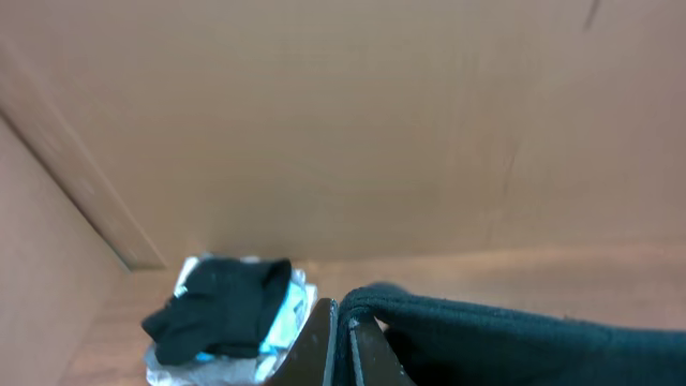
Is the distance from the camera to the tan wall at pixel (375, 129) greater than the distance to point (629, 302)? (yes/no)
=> No.
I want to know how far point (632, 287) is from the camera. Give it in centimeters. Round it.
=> 78 centimeters.
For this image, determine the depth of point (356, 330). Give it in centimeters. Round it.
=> 7 centimeters.
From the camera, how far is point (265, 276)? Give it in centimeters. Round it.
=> 67 centimeters.
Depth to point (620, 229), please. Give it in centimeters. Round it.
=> 85 centimeters.
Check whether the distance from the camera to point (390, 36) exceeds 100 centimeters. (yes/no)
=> No.
